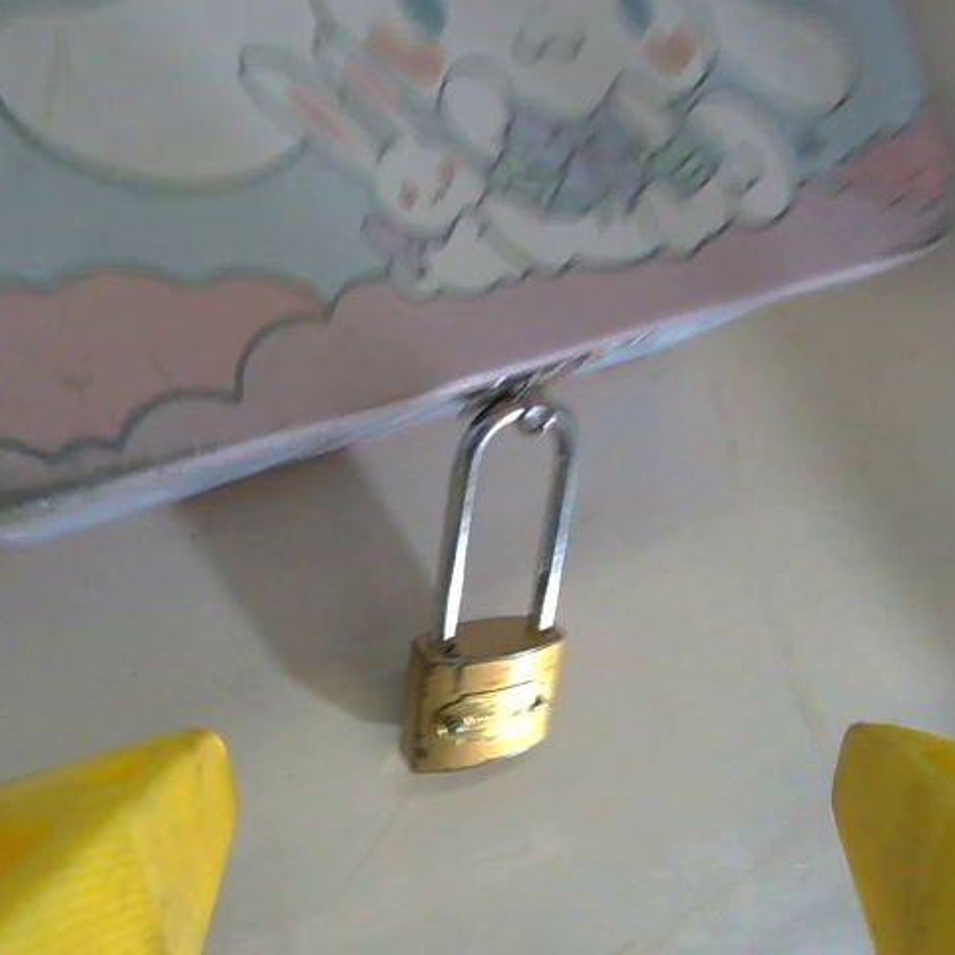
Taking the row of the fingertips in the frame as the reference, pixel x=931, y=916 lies below it.
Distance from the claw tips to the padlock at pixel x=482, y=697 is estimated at 2 inches.
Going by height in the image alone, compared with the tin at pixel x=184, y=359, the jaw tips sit lower.
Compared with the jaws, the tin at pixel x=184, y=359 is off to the left.
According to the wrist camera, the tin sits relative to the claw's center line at 2 inches up.
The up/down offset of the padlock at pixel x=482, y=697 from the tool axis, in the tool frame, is 1 inch down.
